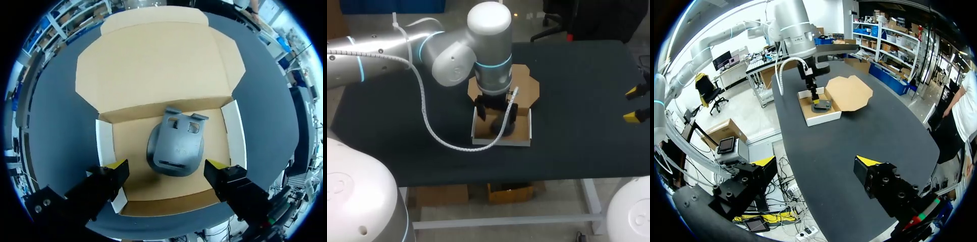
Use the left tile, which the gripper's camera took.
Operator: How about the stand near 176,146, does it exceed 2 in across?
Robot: Yes
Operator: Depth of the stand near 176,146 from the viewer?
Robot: Approximately 5.6 in.
